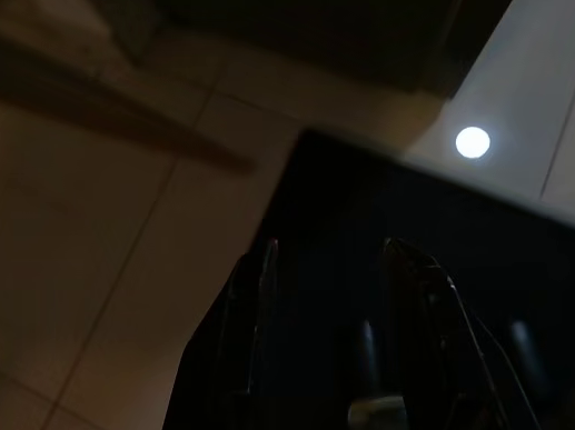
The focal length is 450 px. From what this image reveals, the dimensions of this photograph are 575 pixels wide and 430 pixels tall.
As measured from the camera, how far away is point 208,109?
832 millimetres

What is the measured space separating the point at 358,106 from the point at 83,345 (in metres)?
0.633

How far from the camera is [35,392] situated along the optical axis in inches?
30.05

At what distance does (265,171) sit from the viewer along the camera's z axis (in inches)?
31.16

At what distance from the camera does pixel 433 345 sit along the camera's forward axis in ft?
0.247

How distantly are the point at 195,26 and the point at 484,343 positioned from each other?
0.902m

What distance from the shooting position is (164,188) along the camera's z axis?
800 mm

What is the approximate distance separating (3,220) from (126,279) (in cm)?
27.9

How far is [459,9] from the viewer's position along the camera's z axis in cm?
51.4

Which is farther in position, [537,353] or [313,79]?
[313,79]

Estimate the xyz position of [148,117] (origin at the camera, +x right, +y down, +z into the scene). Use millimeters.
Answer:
(-144, -102, 462)

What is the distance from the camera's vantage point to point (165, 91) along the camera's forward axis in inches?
33.31

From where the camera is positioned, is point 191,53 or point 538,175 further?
point 191,53

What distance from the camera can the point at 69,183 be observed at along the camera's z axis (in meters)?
0.827

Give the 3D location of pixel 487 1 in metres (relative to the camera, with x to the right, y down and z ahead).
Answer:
(0.225, -0.240, 0.485)

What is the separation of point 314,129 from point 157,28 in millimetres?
376

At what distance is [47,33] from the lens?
87.5 cm

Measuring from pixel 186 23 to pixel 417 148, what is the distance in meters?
0.506

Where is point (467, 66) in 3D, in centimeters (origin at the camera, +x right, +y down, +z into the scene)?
(25.2, -20.8, 60.9)

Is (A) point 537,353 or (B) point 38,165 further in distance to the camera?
(B) point 38,165

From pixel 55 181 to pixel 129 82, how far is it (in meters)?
0.232
